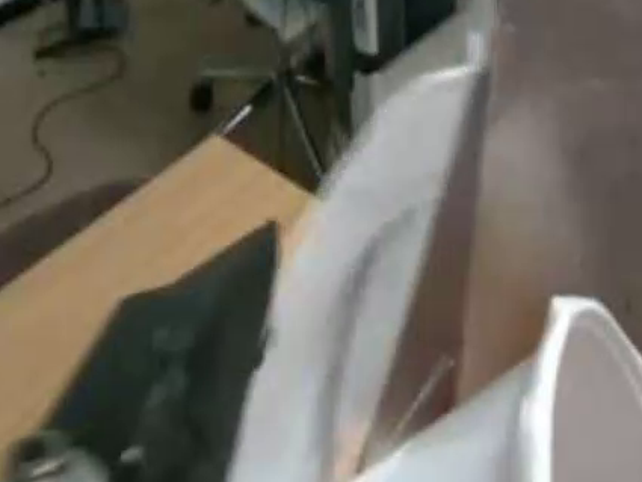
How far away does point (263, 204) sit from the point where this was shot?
roughly 68.2 cm
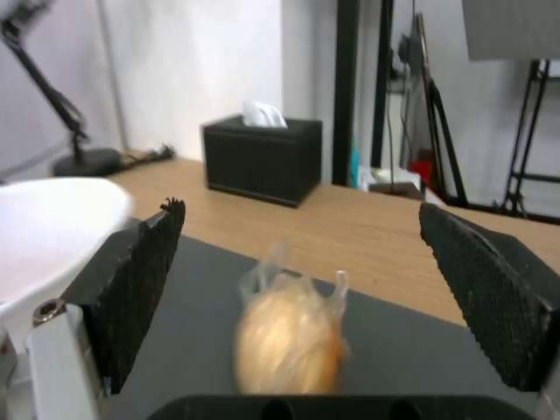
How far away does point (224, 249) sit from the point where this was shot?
roughly 36.4 cm
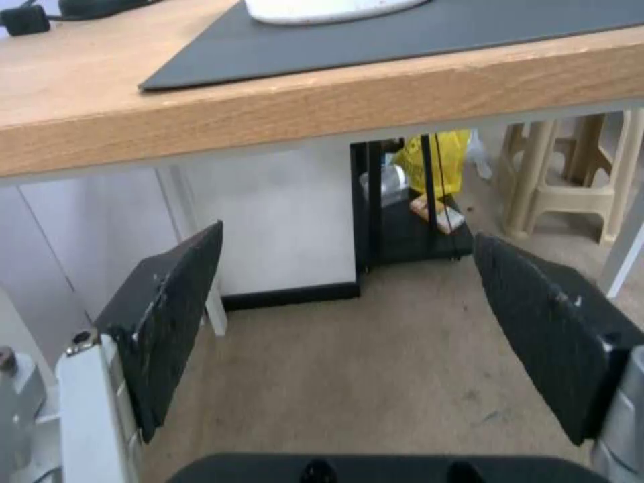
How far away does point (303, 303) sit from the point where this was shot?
roughly 116.9 cm
